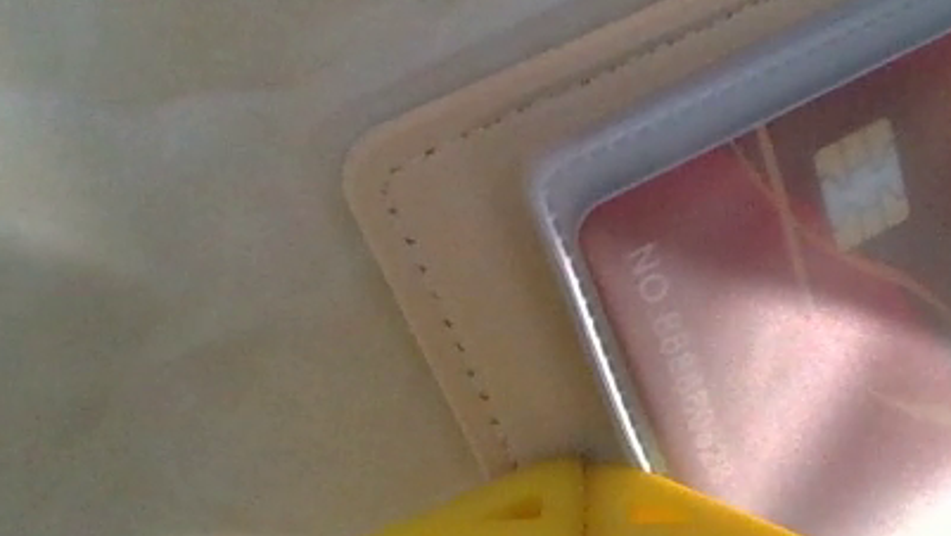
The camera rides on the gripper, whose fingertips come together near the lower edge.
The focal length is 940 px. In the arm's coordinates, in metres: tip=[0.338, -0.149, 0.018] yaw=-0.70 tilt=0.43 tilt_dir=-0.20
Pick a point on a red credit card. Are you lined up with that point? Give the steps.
Red credit card: at (878, 283)
Going straight down, the gripper lands at: (568, 486)
Gap right in the picture ~ 0.028 m
Gap up in the picture ~ 0.022 m
Picture right, in the arm's axes = (cos(yaw), sin(yaw)) = (cos(-0.70), sin(-0.70)) = (0.765, -0.644)
Picture up, in the arm's axes = (-sin(yaw), cos(yaw)) = (0.644, 0.765)
Move = gap right * picture right + gap up * picture up = 0.028 * (0.765, -0.644) + 0.022 * (0.644, 0.765) = (0.036, -0.001) m
Goal = tip + move = (0.338, -0.149) + (0.036, -0.001) = (0.374, -0.150) m
Length of the move = sqrt(0.036**2 + (-0.001)**2) = 0.036 m
Lined up (within 0.02 m)? 0.036 >= 0.02, so no
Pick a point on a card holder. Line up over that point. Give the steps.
Card holder: at (439, 283)
Going straight down, the gripper lands at: (568, 486)
Gap right in the picture ~ -0.013 m
Gap up in the picture ~ 0.025 m
Picture right, in the arm's axes = (cos(yaw), sin(yaw)) = (cos(-0.70), sin(-0.70)) = (0.765, -0.644)
Picture up, in the arm's axes = (-sin(yaw), cos(yaw)) = (0.644, 0.765)
Move = gap right * picture right + gap up * picture up = -0.013 * (0.765, -0.644) + 0.025 * (0.644, 0.765) = (0.006, 0.027) m
Goal = tip + move = (0.338, -0.149) + (0.006, 0.027) = (0.344, -0.122) m
Length of the move = sqrt(0.006**2 + 0.027**2) = 0.028 m
Already lined up (within 0.02 m)? 0.028 >= 0.02, so no
